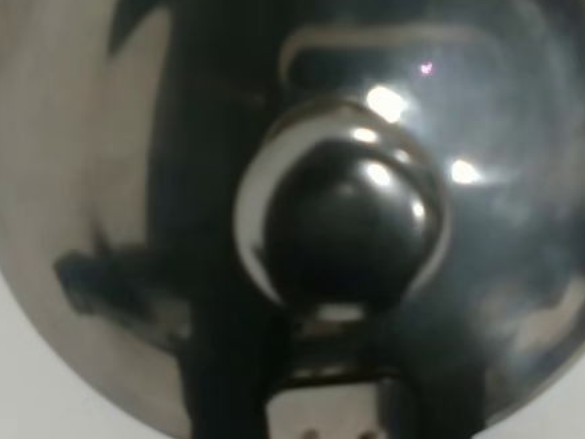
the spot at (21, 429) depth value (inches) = 11
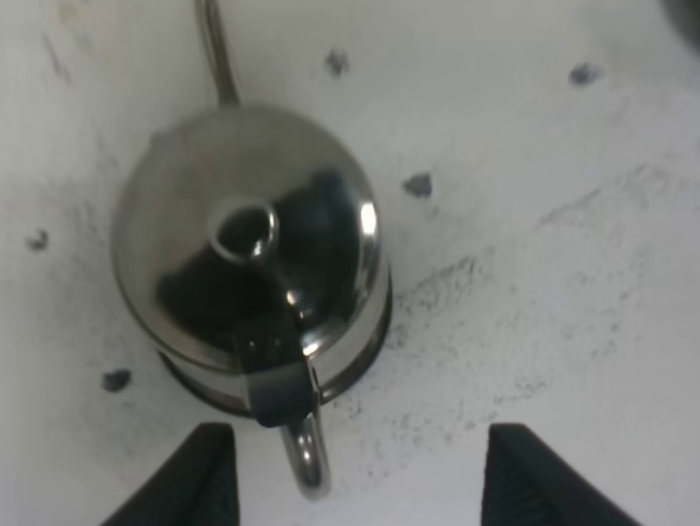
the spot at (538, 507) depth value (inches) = 4
